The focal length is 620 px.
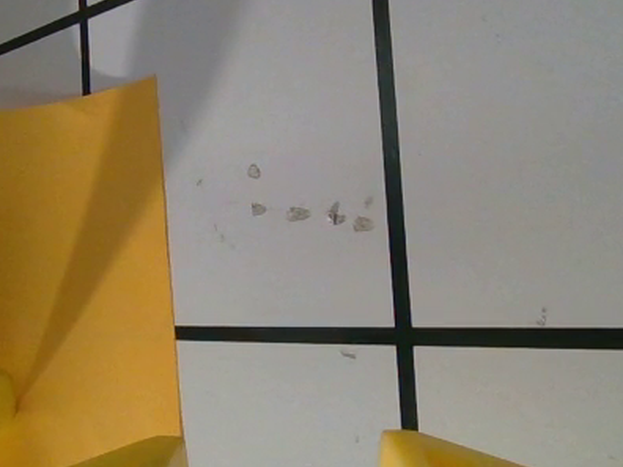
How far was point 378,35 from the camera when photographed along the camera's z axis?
5.59 inches

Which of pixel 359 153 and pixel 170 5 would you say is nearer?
pixel 359 153

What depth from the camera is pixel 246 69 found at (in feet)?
0.526

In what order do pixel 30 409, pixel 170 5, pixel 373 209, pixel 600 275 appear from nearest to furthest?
pixel 600 275
pixel 373 209
pixel 170 5
pixel 30 409

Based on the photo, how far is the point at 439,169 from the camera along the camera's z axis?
0.442ft

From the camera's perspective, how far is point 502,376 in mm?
128

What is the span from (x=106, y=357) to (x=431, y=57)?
126 mm

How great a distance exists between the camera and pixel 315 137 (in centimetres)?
15.0

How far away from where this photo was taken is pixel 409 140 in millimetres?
138

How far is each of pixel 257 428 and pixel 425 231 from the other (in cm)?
6.7

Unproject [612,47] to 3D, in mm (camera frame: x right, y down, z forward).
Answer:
(56, -34, 119)

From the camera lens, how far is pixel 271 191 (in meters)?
0.156

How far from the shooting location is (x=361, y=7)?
5.68 inches

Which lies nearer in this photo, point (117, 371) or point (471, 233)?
point (471, 233)

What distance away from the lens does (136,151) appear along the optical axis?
17.9 centimetres

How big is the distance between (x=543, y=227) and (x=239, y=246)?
0.073m

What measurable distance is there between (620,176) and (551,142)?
14 mm

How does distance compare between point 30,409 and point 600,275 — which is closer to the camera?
point 600,275

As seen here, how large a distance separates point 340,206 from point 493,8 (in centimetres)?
5.3

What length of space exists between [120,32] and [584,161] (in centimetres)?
13.4

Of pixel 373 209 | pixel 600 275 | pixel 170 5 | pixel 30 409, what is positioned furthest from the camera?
pixel 30 409

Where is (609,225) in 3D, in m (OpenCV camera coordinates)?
(0.055, -0.001, 0.118)

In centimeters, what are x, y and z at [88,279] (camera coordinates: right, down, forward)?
(-7.0, 1.4, 18.9)
